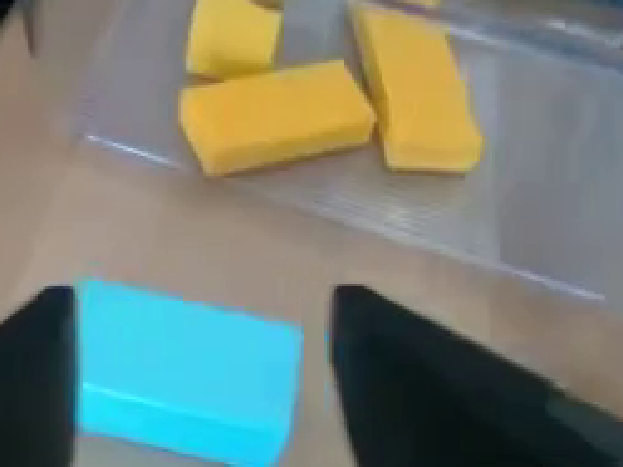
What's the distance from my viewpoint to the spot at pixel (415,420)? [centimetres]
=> About 8.8 cm.
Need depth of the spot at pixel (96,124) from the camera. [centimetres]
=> About 26.5 cm.
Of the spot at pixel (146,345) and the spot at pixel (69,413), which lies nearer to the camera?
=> The spot at pixel (69,413).
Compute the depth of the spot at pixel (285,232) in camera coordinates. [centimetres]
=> About 26.4 cm.
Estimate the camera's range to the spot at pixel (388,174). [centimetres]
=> About 28.7 cm.
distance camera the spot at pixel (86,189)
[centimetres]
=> About 25.5 cm.
